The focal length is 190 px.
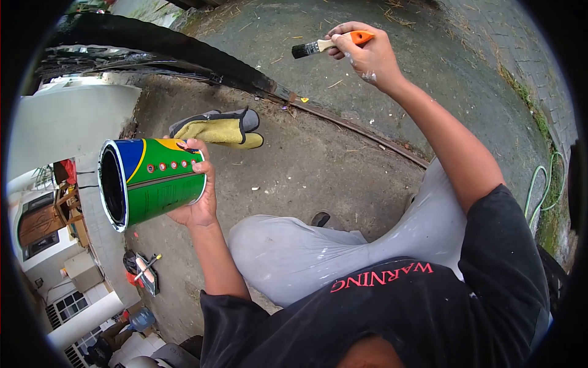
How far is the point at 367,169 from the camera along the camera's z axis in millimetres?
636

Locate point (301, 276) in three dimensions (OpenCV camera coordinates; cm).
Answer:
(1.3, 16.4, 32.5)

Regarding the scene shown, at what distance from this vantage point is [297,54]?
304 mm

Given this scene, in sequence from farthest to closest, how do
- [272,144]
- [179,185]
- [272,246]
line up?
[272,144]
[272,246]
[179,185]

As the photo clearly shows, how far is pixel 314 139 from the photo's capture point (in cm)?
68.2

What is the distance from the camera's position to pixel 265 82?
0.373m

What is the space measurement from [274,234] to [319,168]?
0.394 meters

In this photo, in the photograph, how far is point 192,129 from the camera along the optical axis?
0.219 m

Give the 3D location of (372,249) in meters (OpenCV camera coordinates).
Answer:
(0.156, 0.124, 0.345)

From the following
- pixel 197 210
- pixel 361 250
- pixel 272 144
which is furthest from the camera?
pixel 272 144

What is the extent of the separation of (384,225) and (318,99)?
1.773 ft

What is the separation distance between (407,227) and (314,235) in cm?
18.8

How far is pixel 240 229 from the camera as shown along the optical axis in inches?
13.31

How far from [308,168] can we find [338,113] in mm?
241

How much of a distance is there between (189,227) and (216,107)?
71.6 cm

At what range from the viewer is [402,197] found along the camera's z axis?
0.612m

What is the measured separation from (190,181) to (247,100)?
65.3 centimetres

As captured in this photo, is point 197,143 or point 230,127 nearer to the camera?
point 197,143

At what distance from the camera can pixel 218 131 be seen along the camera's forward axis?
0.834 ft

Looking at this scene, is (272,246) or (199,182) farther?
(272,246)

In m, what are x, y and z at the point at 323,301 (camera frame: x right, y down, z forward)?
(0.040, 0.162, 0.231)

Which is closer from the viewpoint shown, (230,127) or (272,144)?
(230,127)

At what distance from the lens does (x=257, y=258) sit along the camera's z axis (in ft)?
1.026
